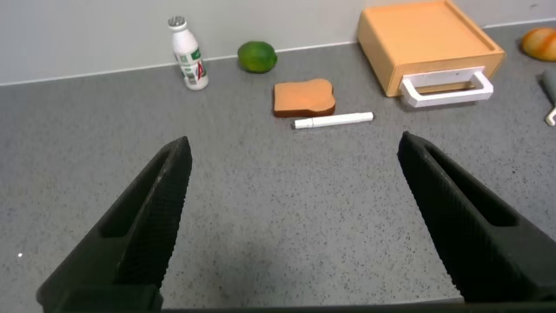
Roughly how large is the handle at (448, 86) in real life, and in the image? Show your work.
Physical size ≈ 15.1 cm
Opposite edges: (402, 92), (489, 82)
Size in the image = √((489 - 402)² + (92 - 82)²) = 88 px
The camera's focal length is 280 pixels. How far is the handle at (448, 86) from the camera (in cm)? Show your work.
Depth = focal length × physical size / size in the image = 280 × 15.1 / 88 = 48.0 cm
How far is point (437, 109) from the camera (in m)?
0.520
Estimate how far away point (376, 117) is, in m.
0.519
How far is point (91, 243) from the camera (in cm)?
7.0
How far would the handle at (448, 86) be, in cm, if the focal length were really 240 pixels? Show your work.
Depth = focal length × physical size / size in the image = 240 × 15.1 / 88 = 41.2 cm
